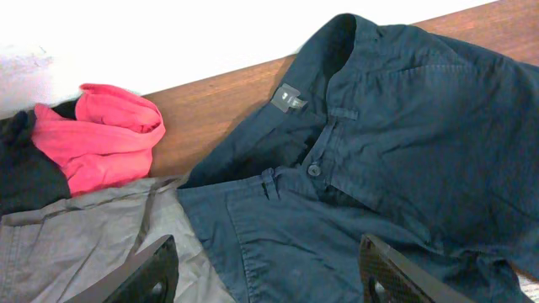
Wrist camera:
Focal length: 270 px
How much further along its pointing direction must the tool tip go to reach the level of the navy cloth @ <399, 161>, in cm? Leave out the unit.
25.4

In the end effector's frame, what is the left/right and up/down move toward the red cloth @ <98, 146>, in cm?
24.9 to the left / 9.3 down

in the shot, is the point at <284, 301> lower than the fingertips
Yes

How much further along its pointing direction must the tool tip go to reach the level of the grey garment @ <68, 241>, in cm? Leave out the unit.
18.9

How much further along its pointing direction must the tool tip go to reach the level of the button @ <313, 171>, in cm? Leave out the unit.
25.0

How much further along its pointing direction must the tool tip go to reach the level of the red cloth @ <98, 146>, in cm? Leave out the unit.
28.6

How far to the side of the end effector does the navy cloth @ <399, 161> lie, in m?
0.175 to the right

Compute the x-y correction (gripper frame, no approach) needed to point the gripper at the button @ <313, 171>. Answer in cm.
5.9 to the right / 11.4 down

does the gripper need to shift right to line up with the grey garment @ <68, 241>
No

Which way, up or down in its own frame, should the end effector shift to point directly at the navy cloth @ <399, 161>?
down

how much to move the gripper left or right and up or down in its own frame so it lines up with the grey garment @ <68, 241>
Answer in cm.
25.7 to the left / 18.2 down

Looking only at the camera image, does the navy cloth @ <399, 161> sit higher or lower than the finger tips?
Higher

